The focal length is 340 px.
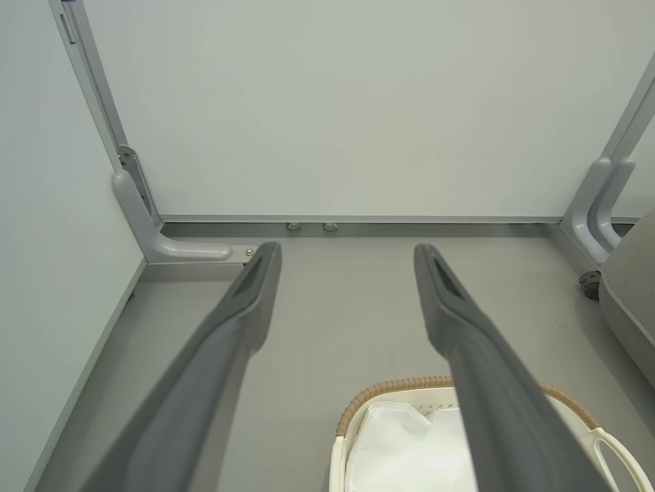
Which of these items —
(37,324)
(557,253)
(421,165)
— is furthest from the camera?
(557,253)

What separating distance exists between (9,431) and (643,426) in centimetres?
84.5

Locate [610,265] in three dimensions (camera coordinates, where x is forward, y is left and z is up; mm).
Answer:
(561, -500, -35)

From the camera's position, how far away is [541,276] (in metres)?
0.733

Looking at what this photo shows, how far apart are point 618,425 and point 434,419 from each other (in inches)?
13.33

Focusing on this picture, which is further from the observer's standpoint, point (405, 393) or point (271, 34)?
point (271, 34)

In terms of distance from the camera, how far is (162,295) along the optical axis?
2.189 ft

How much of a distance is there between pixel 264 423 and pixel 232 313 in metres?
0.487

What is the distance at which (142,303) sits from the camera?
0.651 m

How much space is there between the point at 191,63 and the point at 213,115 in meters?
0.088

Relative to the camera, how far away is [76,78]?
0.426 m

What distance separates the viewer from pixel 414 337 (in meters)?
0.609

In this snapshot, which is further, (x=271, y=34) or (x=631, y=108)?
(x=631, y=108)

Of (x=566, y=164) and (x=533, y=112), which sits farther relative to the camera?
(x=566, y=164)

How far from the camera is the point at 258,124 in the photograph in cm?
60.0

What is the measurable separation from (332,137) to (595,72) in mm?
490

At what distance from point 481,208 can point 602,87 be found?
1.020ft

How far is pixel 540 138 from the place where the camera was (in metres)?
0.637

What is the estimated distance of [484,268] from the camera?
0.745 metres

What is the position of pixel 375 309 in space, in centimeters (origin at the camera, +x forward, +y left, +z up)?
(65.5, -9.6, -12.3)

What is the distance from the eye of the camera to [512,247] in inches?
31.75

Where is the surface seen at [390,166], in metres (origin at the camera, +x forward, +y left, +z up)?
(0.665, -0.129, 0.162)

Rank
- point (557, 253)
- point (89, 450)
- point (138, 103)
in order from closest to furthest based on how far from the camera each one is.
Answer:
point (89, 450) < point (138, 103) < point (557, 253)
